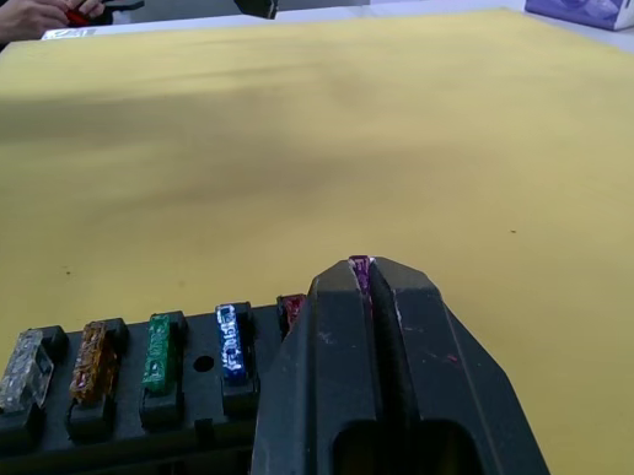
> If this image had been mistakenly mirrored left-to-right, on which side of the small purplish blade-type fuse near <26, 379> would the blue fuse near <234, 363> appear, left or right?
Left
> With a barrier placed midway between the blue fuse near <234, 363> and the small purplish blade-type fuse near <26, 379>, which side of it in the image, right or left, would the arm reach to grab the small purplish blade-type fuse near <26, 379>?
Left
